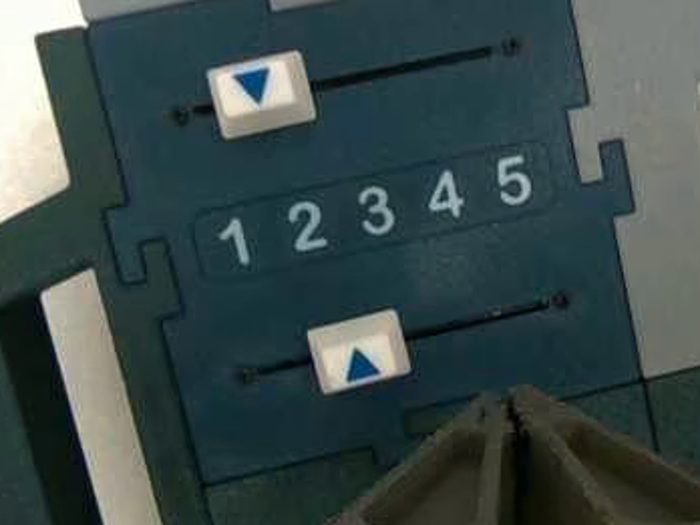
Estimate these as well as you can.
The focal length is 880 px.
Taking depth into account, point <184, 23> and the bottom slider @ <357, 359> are 7.7cm apart.
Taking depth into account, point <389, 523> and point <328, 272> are 9.9cm apart.
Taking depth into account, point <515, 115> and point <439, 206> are 2.5cm apart.
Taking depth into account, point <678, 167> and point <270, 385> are 9.9cm apart.
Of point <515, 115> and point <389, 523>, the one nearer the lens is point <389, 523>.
